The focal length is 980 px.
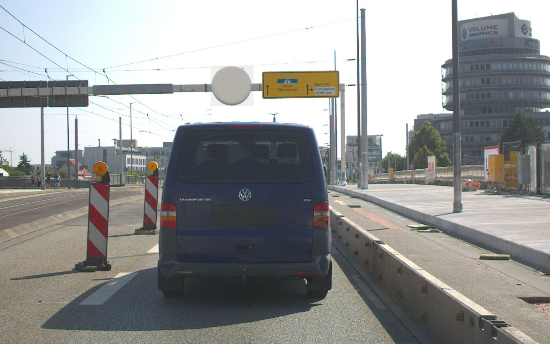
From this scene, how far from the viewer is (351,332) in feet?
29.0

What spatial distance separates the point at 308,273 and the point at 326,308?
629 millimetres

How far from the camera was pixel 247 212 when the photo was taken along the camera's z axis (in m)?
9.84

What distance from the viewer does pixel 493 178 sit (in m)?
47.0

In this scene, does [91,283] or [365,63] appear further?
[365,63]

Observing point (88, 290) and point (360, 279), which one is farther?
point (360, 279)

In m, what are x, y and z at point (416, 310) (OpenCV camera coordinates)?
(1.35, 1.33, 9.25)

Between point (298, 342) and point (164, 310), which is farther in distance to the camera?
point (164, 310)

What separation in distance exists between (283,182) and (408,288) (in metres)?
1.64

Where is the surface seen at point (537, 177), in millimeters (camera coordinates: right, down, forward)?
(9231, 324, 34310)

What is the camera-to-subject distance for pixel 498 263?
1576 cm

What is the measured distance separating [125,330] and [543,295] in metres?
5.24

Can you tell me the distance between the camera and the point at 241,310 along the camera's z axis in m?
9.92

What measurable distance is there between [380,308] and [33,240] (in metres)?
9.73

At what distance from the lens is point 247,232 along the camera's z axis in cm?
980

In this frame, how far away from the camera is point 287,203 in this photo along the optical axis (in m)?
9.86

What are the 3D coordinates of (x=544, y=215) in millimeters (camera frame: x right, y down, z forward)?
(6421, 1097, 23241)

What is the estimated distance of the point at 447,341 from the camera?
7.66 meters

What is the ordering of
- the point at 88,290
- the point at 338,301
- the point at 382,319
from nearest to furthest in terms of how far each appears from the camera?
the point at 382,319 → the point at 338,301 → the point at 88,290

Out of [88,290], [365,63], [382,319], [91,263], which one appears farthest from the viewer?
[365,63]

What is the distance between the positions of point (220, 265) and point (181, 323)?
2.96 ft

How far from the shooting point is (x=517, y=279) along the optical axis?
13340 millimetres

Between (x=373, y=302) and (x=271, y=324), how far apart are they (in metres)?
1.83
